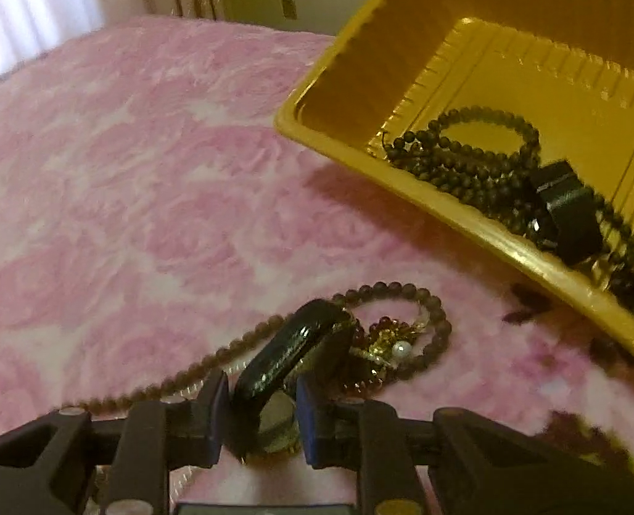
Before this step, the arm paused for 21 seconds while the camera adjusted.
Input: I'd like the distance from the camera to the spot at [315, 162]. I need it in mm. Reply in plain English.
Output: Looking through the camera, the spot at [315, 162] is about 335 millimetres away.
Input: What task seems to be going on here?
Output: Jewelry seems to be being moved between the bed and a yellow tray.
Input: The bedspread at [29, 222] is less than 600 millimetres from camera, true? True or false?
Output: true
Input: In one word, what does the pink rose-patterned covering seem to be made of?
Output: Fabric
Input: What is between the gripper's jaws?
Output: A shiny black bangle-like band
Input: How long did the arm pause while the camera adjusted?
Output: 21 seconds
